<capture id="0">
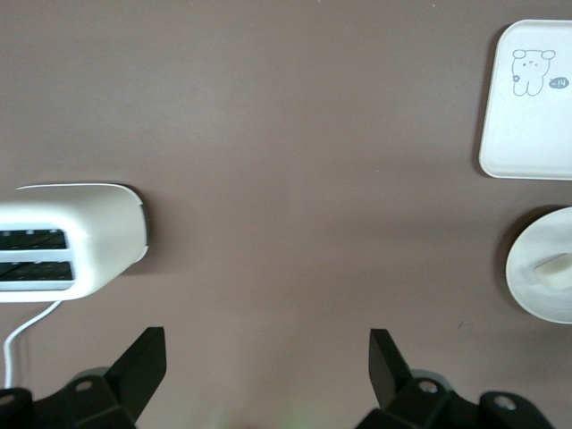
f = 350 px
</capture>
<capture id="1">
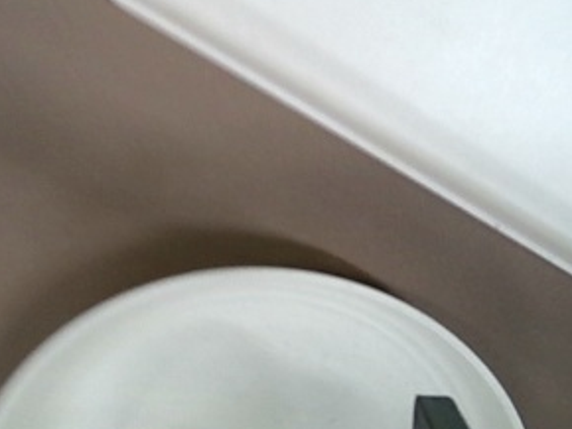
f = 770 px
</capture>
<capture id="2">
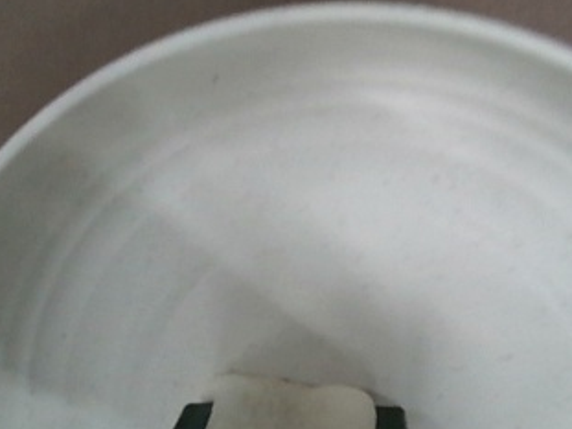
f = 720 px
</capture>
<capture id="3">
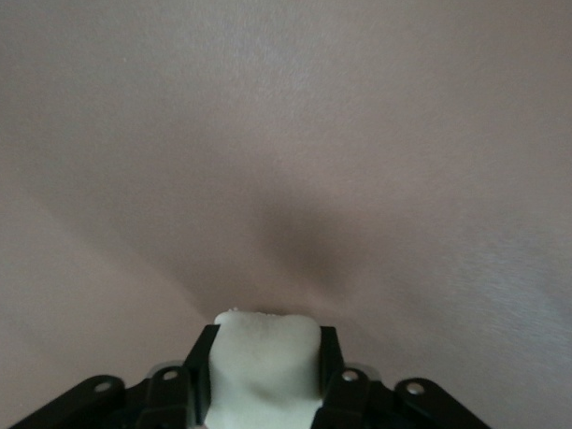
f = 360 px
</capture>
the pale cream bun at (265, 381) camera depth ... 5 inches
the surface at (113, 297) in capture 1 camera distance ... 10 inches
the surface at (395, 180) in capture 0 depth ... 22 inches
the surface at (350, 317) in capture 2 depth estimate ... 6 inches
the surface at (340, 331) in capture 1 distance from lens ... 11 inches
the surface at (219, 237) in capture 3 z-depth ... 7 inches
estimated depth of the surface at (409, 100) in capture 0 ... 20 inches
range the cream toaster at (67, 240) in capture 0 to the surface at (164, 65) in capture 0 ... 11 inches
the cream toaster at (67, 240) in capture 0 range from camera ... 16 inches
